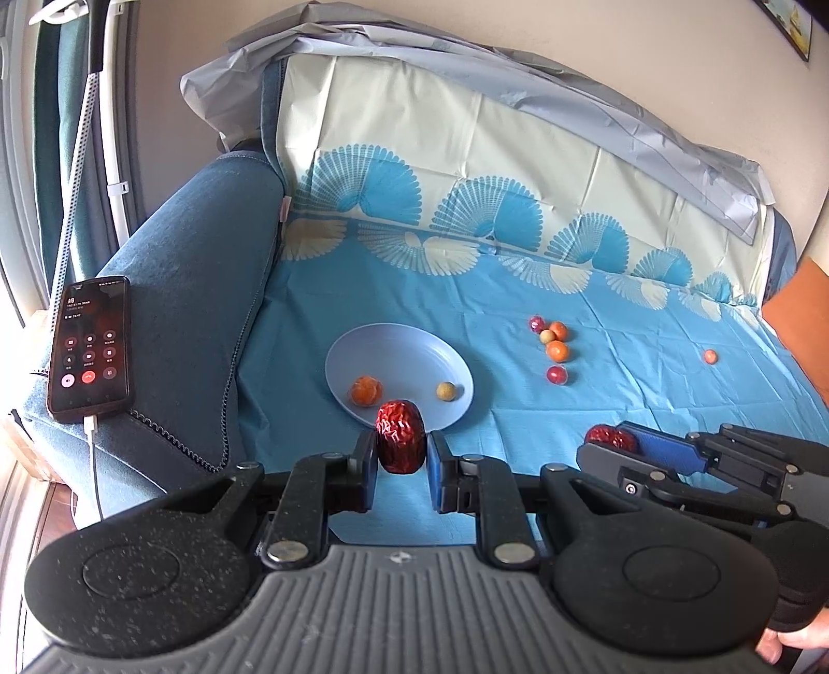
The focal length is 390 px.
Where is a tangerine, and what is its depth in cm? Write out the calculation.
Pixel: (366, 391)
Endpoints: (359, 406), (373, 378)
Span in pixels = √((373 − 359)² + (406 − 378)²) = 31 px
True span ≈ 3.9 cm
Depth = focal length × true span ÷ span in pixels = 390 × 3.9 ÷ 31 = 49.1 cm
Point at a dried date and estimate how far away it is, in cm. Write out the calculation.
Pixel: (399, 435)
Endpoints: (397, 399), (404, 474)
Span in pixels = √((404 − 397)² + (474 − 399)²) = 75 px
True span ≈ 2.9 cm
Depth = focal length × true span ÷ span in pixels = 390 × 2.9 ÷ 75 = 15.1 cm
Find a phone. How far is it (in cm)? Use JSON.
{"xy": [90, 344], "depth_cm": 24.7}
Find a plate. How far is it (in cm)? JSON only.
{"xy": [399, 347], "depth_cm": 57.5}
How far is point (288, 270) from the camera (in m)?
0.684
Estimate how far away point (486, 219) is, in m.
0.830
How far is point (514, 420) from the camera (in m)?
0.517
